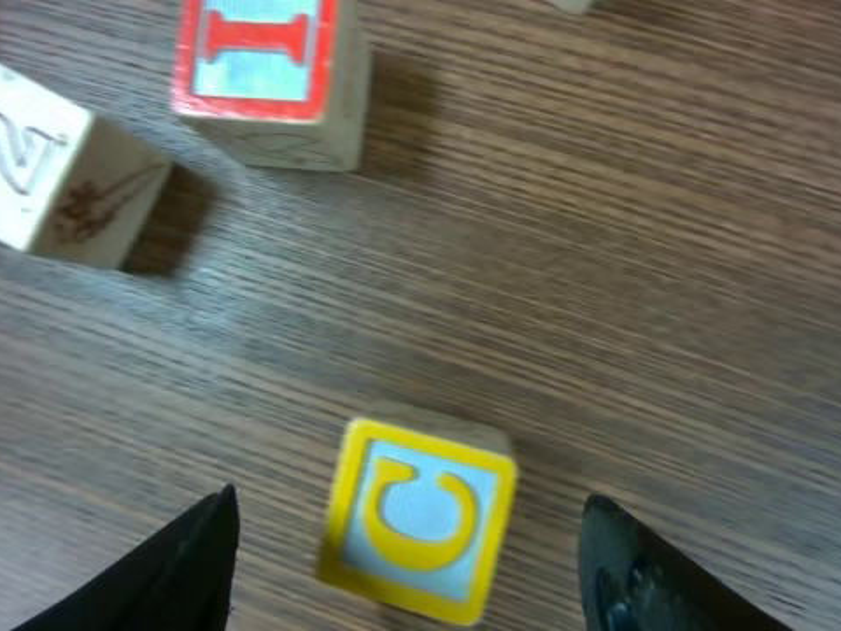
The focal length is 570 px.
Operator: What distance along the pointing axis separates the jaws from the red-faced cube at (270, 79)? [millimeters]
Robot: about 37 mm
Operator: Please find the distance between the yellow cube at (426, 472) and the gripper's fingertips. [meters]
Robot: about 0.01 m
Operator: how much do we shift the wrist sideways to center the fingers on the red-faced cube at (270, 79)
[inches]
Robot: left: 1 in
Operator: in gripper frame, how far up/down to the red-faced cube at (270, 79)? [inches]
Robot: up: 3 in
